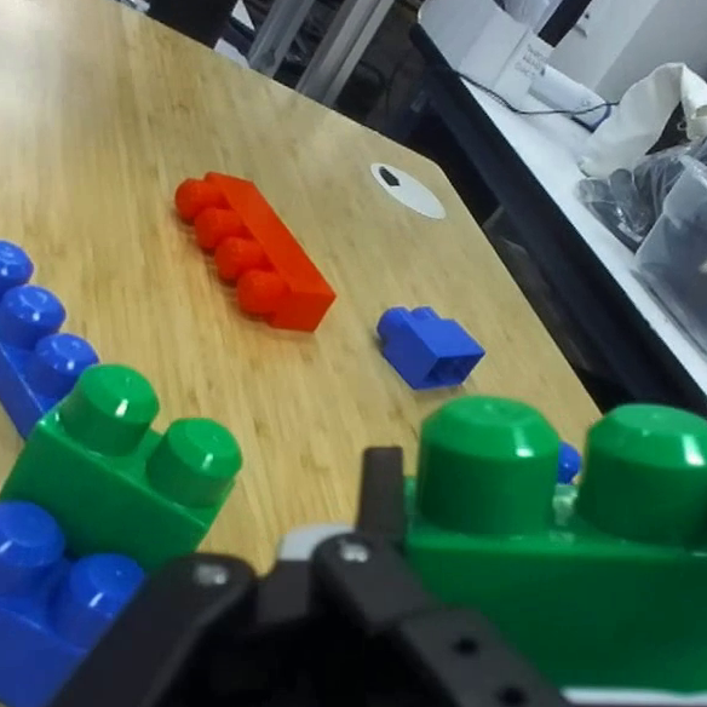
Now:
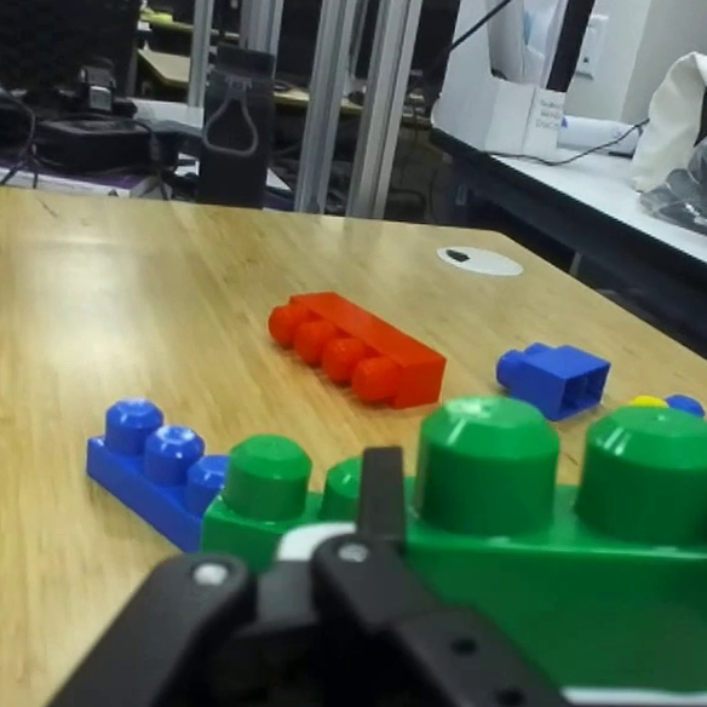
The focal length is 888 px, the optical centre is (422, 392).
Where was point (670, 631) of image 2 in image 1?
moved
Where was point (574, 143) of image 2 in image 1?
[544, 95]
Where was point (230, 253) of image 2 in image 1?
[164, 90]
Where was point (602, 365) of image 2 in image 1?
[477, 351]
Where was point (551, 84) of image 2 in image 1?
[544, 32]
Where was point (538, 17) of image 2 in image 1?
out of view
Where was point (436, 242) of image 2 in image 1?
[373, 154]
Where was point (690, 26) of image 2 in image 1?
[691, 31]
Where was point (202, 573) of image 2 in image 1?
on the gripper
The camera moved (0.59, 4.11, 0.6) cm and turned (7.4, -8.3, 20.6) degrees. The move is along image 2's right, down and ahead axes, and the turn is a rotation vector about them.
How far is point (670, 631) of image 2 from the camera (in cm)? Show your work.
Match in image 1: it moved, so can't triangulate
Depth by eye ≈ 16.3 cm
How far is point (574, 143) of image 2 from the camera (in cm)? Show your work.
Match in image 1: (544, 95)
Lens distortion: small
Without the rotation = (544, 95) rotated by (-7.4, 8.3, -20.6) degrees = (577, 165)
Disparity in y = 165 - 143 = 22 px
Pixels from centre = 165 - 392 = -227 px
Depth = (focal length × move down - pixels from centre × move ahead) / disparity = (888 × 4.11 - (-227) × 0.6) / 22 = (3649.68 - (-136.2)) / 22 = 3785.88 / 22 = 172.1 cm
